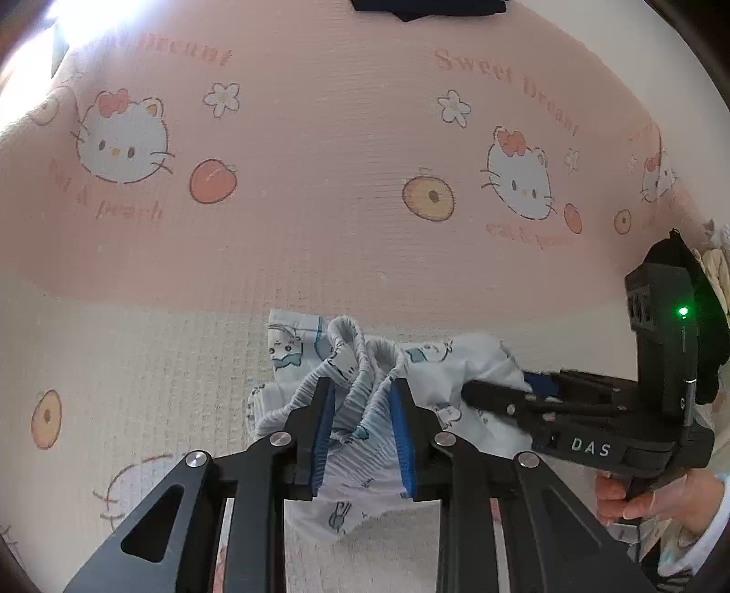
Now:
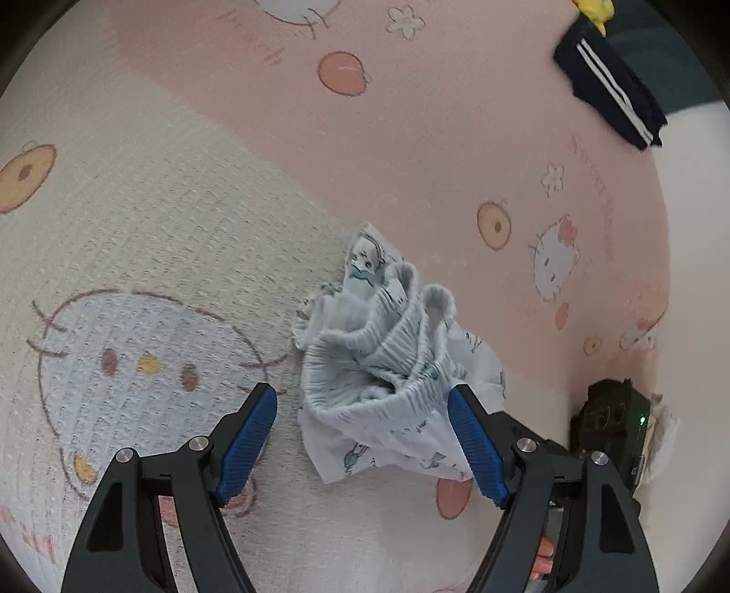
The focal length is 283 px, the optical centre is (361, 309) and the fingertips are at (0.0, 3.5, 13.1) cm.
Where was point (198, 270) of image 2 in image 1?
[172, 428]
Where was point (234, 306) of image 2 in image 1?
[204, 442]
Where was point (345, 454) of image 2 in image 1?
[328, 518]
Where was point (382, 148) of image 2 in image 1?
[276, 220]
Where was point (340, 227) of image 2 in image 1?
[263, 324]
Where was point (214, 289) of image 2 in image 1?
[186, 436]
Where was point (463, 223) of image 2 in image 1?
[398, 220]
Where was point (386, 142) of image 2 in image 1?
[277, 210]
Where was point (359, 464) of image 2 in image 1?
[349, 521]
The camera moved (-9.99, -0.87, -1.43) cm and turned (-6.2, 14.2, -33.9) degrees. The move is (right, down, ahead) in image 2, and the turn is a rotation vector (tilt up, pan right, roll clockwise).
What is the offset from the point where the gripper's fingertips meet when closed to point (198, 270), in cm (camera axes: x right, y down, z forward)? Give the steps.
Same point in image 1: (172, 428)
Lens distortion: too large to triangulate
Estimated depth: about 13.1 cm
Right of the camera: about -8.6 cm
Down from the camera: about -2.1 cm
From the fingertips = (right, down, depth) - fingertips = (-8.6, -2.1, 13.1) - (0.0, 3.5, 13.1) = (-8.6, -5.6, 0.0) cm
If I closed now, would that point be between the fingertips? no
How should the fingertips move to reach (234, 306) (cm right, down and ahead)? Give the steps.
Same point in image 1: (204, 442)
Lens distortion: too large to triangulate
Estimated depth: about 13.8 cm
Right of the camera: about -6.7 cm
Down from the camera: about -0.2 cm
From the fingertips = (right, down, depth) - fingertips = (-6.7, -0.2, 13.8) - (0.0, 3.5, 13.1) = (-6.7, -3.7, 0.7) cm
If I closed now, would that point be between the fingertips? no
